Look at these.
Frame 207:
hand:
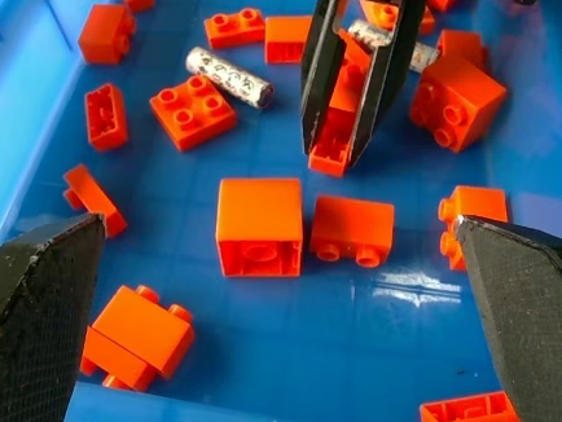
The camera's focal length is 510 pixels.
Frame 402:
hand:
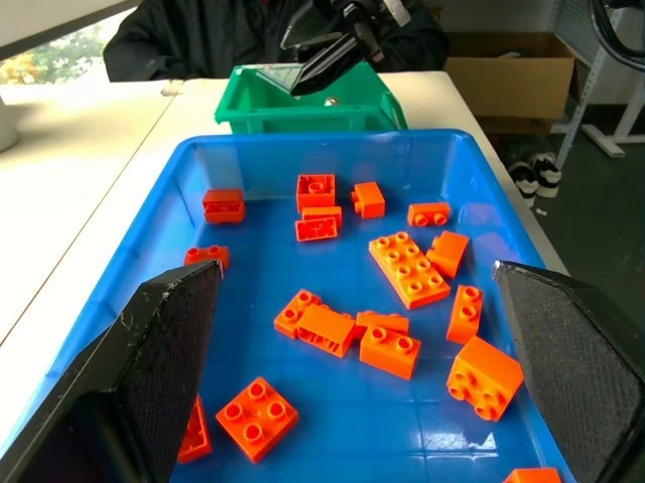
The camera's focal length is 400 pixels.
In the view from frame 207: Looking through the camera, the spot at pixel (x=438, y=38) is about 265 millimetres away.
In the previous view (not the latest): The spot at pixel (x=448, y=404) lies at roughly 168 millimetres from the camera.
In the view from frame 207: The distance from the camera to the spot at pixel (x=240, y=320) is 188 millimetres.
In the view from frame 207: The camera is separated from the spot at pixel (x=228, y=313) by 189 millimetres.
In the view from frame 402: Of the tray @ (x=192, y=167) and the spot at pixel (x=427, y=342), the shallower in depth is the spot at pixel (x=427, y=342).
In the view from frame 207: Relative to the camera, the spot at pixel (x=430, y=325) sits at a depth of 190 millimetres.
